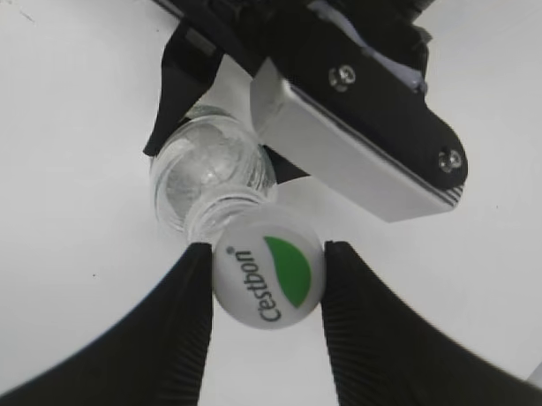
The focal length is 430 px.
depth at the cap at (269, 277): 11.6 centimetres
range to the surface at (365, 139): 12.0 centimetres
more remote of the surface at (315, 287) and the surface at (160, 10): The surface at (160, 10)
